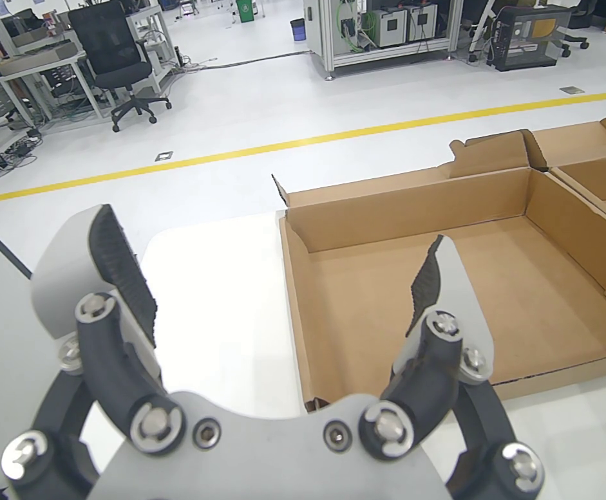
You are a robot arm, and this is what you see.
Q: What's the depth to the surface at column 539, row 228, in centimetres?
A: 39.8 cm
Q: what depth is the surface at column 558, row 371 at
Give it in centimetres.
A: 25.2 cm
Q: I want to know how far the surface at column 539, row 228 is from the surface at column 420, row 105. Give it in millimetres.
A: 2195 mm
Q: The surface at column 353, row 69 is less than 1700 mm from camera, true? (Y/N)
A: N
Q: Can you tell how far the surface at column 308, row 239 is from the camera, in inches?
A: 15.8 in
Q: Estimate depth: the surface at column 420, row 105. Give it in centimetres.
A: 224.6 cm
